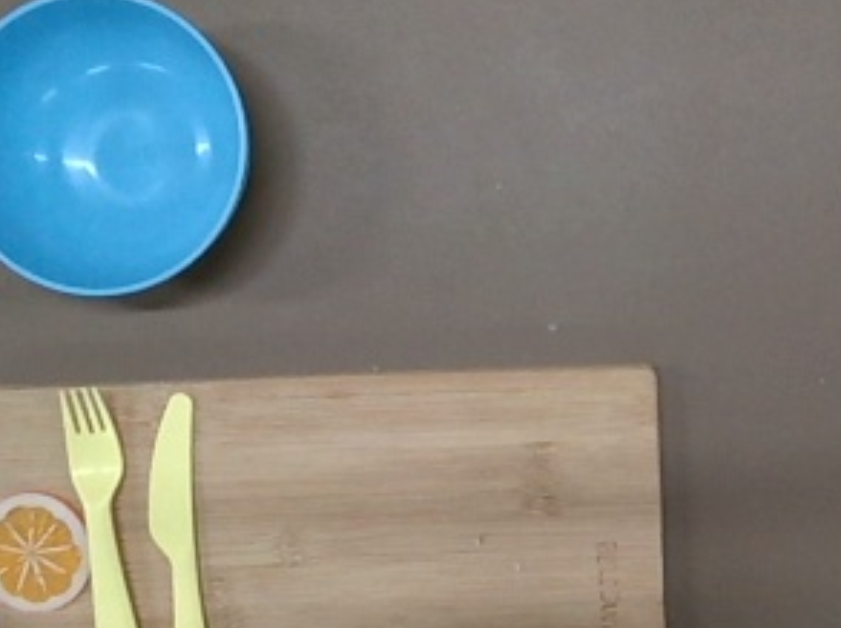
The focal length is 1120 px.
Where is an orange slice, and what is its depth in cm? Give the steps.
Pixel: (27, 540)
Edges: (31, 494), (31, 609)
Span in pixels = 609 − 494 = 115 px
True span ≈ 5.6 cm
Depth = focal length × true span / span in pixels = 1120 × 5.6 / 115 = 54.5 cm
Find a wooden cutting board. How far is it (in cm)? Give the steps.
Pixel: (429, 549)
Edges: (143, 622), (662, 606)
Span in pixels = √((662 − 143)² + (622 − 606)²) = 519 px
True span ≈ 25.1 cm
Depth = focal length × true span / span in pixels = 1120 × 25.1 / 519 = 54.2 cm
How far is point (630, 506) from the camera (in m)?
0.533
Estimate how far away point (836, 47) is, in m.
0.537
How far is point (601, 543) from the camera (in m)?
0.534
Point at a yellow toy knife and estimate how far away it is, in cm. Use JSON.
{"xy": [167, 497], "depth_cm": 53.2}
